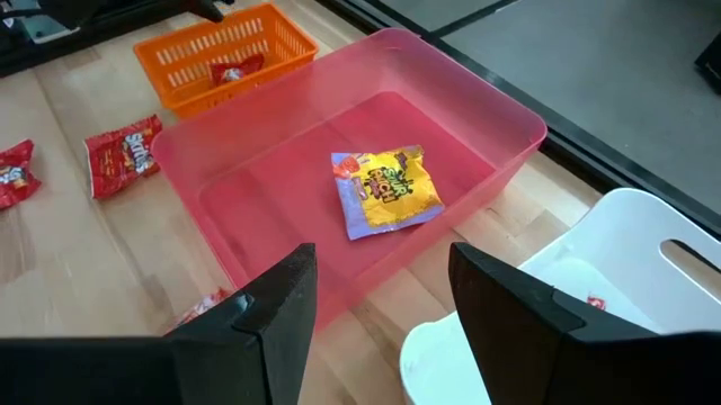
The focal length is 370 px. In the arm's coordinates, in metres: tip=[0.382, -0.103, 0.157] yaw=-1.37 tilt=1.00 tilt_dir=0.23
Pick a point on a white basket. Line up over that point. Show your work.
White basket: pixel (631, 280)
Where the gripper would land: (386, 377)
Gap right in the picture ≈ 0.175 m
Gap up in the picture ≈ 0.057 m
Picture right, in the arm's axes = (cos(yaw), sin(yaw)) = (cos(-1.37), sin(-1.37)) = (0.199, -0.980)
Picture up, in the arm's axes = (-sin(yaw), cos(yaw)) = (0.980, 0.199)
Move = gap right × picture right + gap up × picture up = 0.175 × (0.199, -0.980) + 0.057 × (0.980, 0.199) = (0.091, -0.160) m
Target = tip + move = (0.382, -0.103) + (0.091, -0.160) = (0.473, -0.263) m
Distance to move = √(0.091² + (-0.160)²) = 0.184 m
Lined up before the move (within 0.02 m)? 0.184 ≥ 0.02, so no
